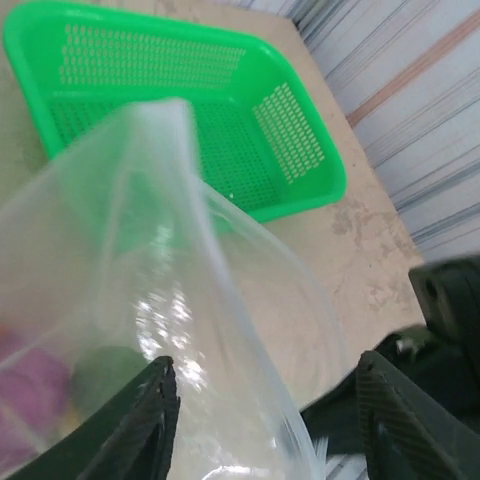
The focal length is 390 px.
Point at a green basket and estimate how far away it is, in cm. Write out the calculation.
Position in the image: (85, 60)
Opposite edges: (6, 51), (338, 154)
Span in the image = sqrt((338 - 6)**2 + (154 - 51)**2) = 348 px
True span ~ 39.7 cm
Distance = focal length * true span / span in the image = 390 * 39.7 / 348 = 44.5 cm
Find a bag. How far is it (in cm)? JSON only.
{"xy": [56, 312], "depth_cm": 35.2}
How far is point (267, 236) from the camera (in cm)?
54.4
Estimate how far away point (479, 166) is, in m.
0.72
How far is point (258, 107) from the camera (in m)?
0.60
